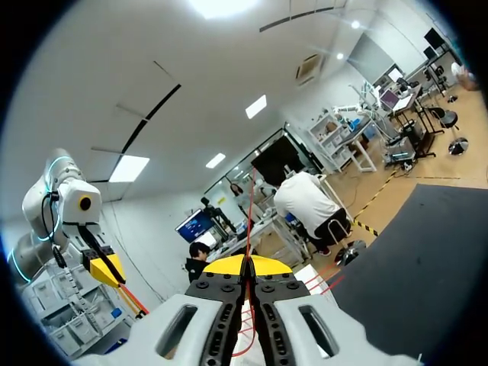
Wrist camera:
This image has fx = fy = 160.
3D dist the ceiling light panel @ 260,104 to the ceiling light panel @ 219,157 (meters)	2.05
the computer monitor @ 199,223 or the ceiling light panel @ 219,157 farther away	ceiling light panel
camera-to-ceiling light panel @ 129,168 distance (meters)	2.01
